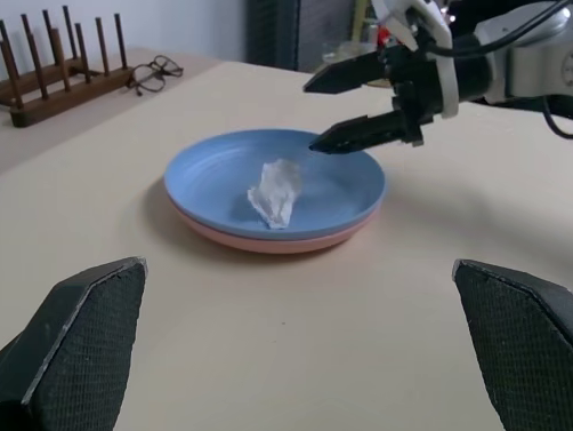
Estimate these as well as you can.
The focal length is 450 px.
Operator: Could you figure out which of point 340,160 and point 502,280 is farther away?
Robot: Point 340,160
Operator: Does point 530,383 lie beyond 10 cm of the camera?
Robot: No
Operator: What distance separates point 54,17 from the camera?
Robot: About 65.9 cm
